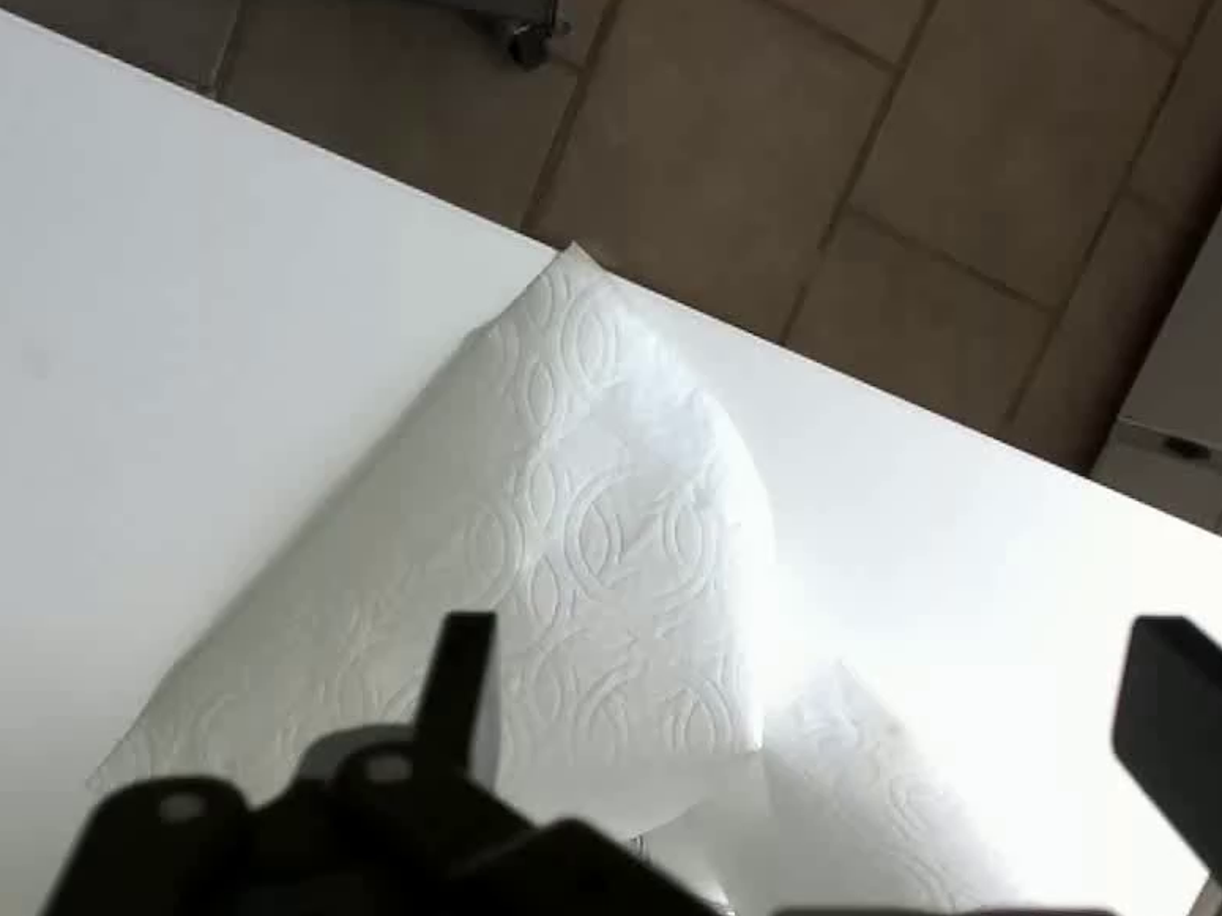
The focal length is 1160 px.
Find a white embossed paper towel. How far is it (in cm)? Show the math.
Position in the image: (552, 500)
Edge pixels: (326, 506), (672, 815)
Size in pixels = √((672 − 326)² + (815 − 506)²) = 464 px
Real size ≈ 17.4 cm
Depth = focal length × real size ÷ size in pixels = 1160 × 17.4 ÷ 464 = 43.5 cm
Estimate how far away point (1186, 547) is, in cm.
54.1
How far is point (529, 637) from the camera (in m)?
0.424
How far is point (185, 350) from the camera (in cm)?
40.8
